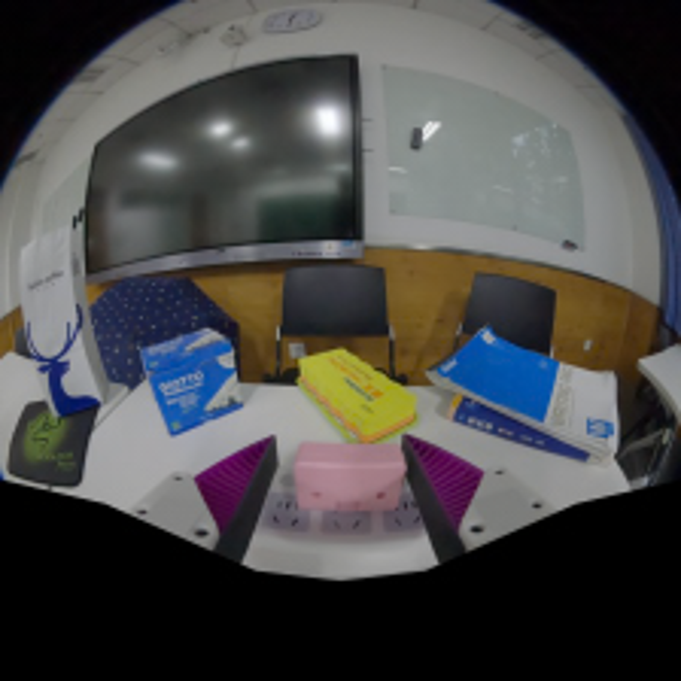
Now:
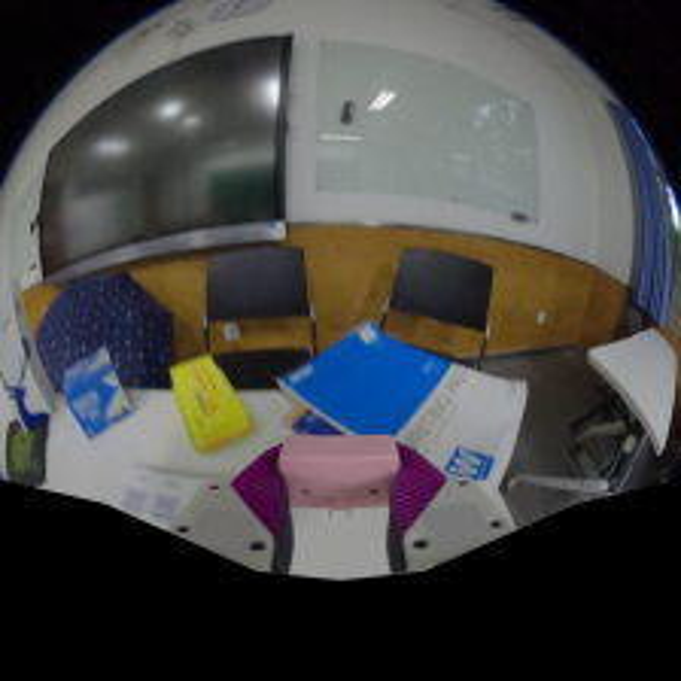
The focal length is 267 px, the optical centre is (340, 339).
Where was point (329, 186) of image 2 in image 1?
[402, 211]
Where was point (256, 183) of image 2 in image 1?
[335, 201]
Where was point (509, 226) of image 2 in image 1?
[560, 253]
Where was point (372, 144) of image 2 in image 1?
[440, 171]
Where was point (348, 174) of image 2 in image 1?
[419, 200]
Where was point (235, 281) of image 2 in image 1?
[314, 295]
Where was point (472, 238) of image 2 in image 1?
[530, 266]
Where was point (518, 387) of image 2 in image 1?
[609, 376]
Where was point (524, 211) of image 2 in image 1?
[572, 238]
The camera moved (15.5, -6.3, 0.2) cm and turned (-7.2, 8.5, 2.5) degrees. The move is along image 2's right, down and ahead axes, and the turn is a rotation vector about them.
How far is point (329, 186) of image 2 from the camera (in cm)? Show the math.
Same point in image 1: (402, 211)
Lens distortion: too large to triangulate
Depth ≈ 113.2 cm
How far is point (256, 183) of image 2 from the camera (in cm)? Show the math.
Same point in image 1: (335, 201)
Lens distortion: too large to triangulate
Depth ≈ 96.5 cm
